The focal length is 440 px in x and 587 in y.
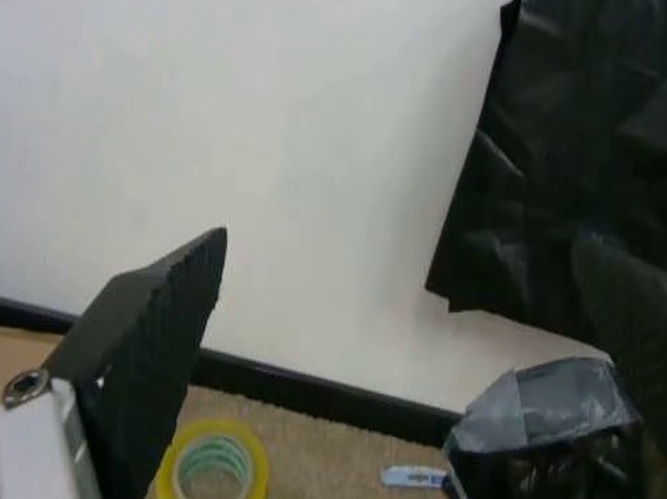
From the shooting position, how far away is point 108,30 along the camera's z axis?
46.6cm

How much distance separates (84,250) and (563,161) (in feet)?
1.838

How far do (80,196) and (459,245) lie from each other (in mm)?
442

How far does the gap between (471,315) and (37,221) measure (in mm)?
546

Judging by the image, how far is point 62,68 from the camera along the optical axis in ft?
1.582

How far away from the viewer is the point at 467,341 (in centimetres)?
58.0

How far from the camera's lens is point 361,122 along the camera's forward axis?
0.484m

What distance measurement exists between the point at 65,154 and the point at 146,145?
0.314 ft

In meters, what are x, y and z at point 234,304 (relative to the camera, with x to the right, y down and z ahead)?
(-0.126, 0.054, 0.581)

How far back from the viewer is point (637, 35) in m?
0.398

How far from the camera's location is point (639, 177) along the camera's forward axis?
16.67 inches

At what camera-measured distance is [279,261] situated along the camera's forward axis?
0.553 metres

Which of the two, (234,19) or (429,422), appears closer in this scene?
(234,19)

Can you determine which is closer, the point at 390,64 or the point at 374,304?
the point at 390,64

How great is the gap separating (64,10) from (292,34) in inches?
9.17

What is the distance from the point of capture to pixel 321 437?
2.025ft

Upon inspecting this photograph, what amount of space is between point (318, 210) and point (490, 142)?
0.668ft

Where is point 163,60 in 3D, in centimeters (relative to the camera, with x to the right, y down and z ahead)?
(-17.8, -15.0, 47.3)

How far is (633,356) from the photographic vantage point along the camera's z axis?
95mm

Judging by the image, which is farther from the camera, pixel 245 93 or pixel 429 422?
pixel 429 422

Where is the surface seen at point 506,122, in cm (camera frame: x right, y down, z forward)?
(17.1, -9.4, 42.0)
